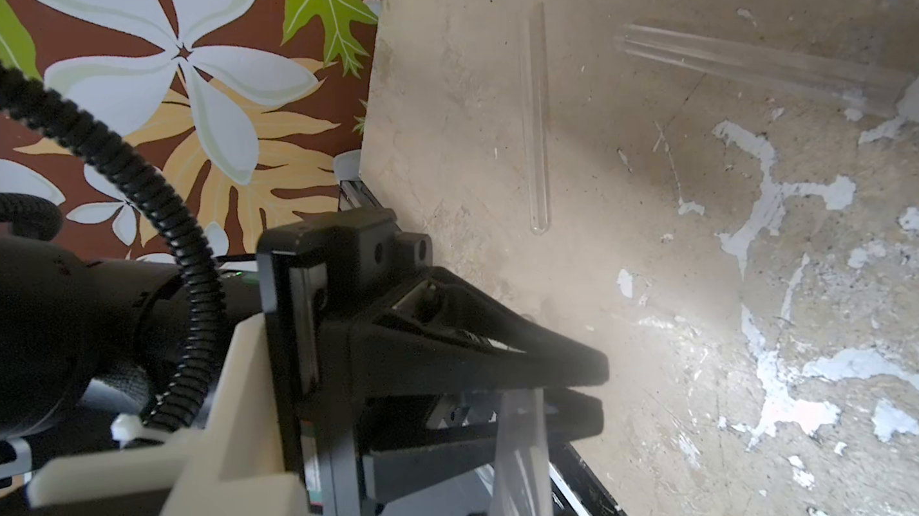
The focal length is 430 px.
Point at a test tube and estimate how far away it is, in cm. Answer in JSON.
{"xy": [862, 87], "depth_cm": 17.9}
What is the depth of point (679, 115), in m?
0.241
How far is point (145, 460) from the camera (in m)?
0.076
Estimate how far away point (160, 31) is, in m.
0.457
